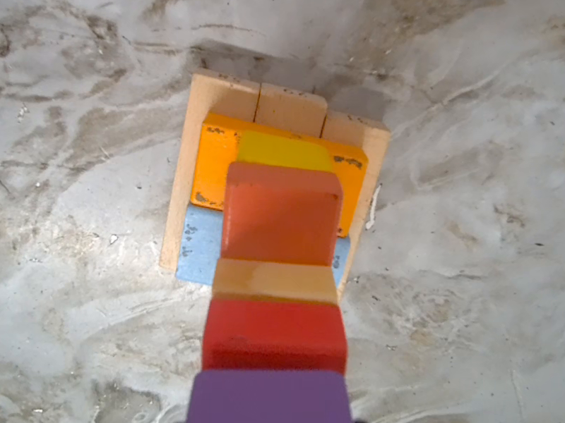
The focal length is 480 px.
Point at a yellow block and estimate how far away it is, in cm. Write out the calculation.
Position in the image: (244, 279)
Edges: (214, 277), (335, 284)
Size in the image = √((335 − 214)² + (284 − 277)²) = 121 px
Real size ≈ 2.9 cm
Depth = focal length × real size ÷ size in the image = 480 × 2.9 ÷ 121 = 11.5 cm
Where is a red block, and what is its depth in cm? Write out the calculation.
Position in the image: (258, 335)
Edges: (203, 333), (345, 337)
Size in the image = √((345 − 203)² + (337 − 333)²) = 142 px
Real size ≈ 3.0 cm
Depth = focal length × real size ÷ size in the image = 480 × 3.0 ÷ 142 = 10.1 cm
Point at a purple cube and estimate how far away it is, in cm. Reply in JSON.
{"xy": [268, 420], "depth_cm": 8.4}
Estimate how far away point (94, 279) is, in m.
0.21
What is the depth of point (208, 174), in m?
0.16
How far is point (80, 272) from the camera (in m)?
0.21
